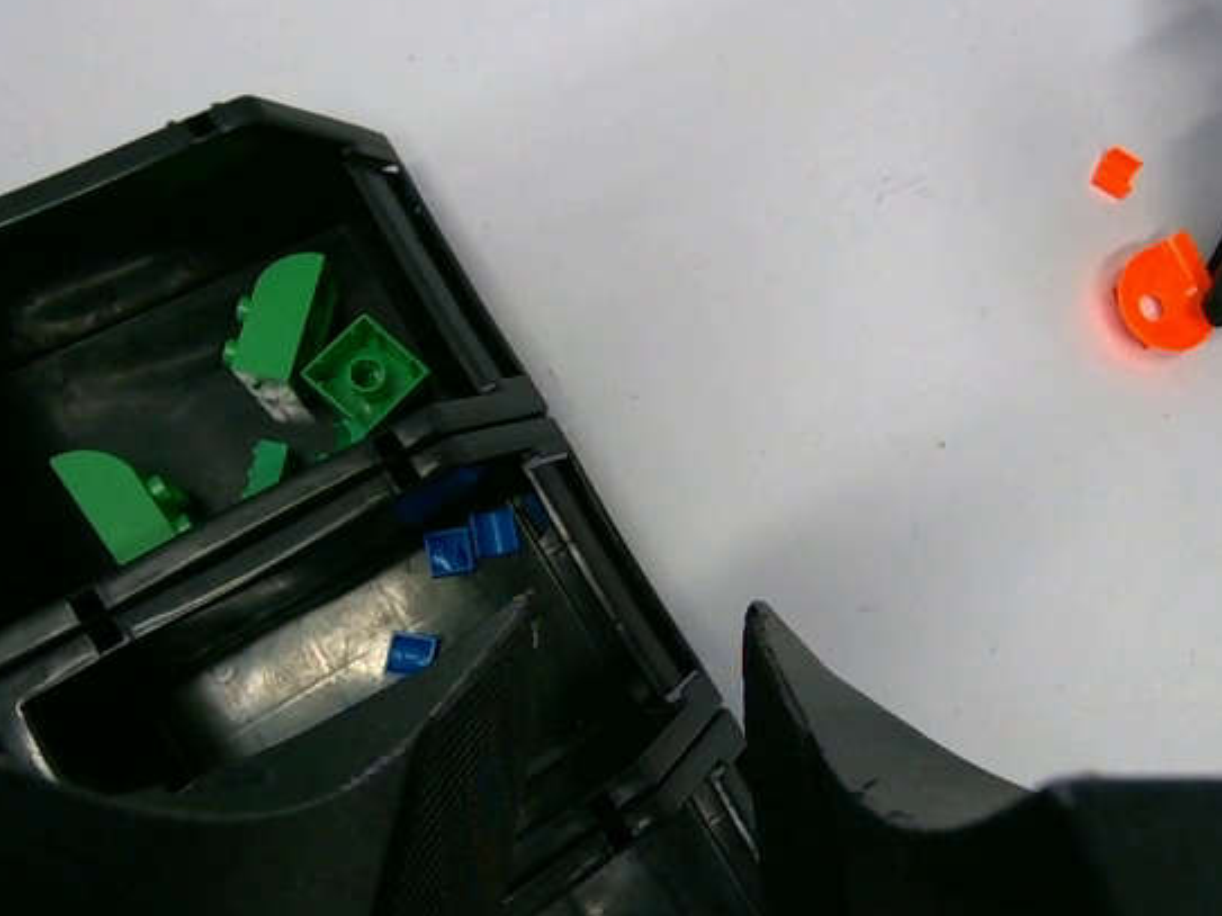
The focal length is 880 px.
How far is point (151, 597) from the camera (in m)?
0.24
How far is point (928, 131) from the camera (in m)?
0.39
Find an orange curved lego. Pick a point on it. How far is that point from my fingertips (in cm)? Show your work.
Where the fingertips would meet: at (637, 614), depth ~ 14.9 cm
Orange curved lego: at (1162, 284), depth ~ 37.7 cm
Forward = object depth - fingertip depth = 37.7 - 14.9 = 22.8 cm
Right of the fingertips ~ 21.8 cm
Down from the fingertips ~ -11.5 cm
Straight-line distance = sqrt(forward**2 + right**2 + down**2) = sqrt(22.8**2 + 21.8**2 + (-11.5)**2) = 33.6 cm
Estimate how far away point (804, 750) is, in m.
0.09
